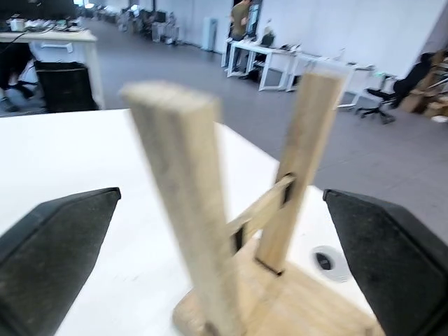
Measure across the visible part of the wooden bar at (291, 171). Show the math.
Physical size ≈ 3.1 cm
Edges: (279, 168), (313, 177)
Size in pixels = √((313 − 279)² + (177 − 168)²) = 35 px
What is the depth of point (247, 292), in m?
0.23
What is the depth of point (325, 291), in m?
0.25
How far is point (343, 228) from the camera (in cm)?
8.5
